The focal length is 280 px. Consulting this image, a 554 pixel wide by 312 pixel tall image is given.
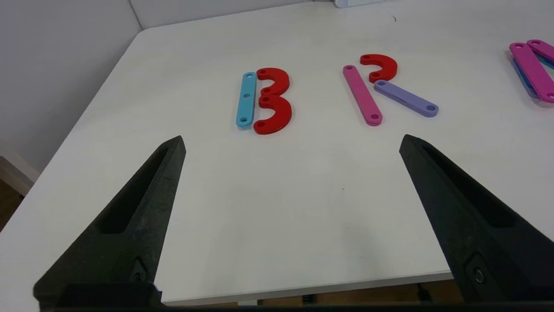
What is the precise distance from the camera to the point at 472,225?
7.8 cm

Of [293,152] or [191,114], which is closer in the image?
[293,152]

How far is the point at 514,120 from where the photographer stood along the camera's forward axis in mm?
290

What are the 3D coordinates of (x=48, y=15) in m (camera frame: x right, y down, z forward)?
(-0.355, -0.217, 0.435)

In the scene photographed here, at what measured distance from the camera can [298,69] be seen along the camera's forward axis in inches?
16.25

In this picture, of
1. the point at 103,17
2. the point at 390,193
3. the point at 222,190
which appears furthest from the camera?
the point at 103,17

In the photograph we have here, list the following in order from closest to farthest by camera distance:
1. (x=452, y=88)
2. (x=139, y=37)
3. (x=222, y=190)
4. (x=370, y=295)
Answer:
(x=370, y=295) < (x=222, y=190) < (x=452, y=88) < (x=139, y=37)

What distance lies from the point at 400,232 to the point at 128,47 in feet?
1.977

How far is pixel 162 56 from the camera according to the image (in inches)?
20.26

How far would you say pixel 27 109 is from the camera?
396mm

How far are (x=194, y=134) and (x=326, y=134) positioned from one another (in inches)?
6.42

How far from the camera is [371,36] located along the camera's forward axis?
0.444 meters

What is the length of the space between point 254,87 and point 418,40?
0.850ft

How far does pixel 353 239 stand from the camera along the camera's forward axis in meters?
0.230

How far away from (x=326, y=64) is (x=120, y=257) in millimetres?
393

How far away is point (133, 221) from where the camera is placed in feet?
0.261

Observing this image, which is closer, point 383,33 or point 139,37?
point 383,33

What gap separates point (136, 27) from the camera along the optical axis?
2.101 ft

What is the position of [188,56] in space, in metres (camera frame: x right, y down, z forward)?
(-0.153, -0.174, 0.496)

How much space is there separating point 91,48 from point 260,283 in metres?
0.531

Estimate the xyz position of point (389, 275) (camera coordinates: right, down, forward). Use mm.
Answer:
(86, 91, 207)

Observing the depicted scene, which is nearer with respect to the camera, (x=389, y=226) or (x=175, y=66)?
(x=389, y=226)
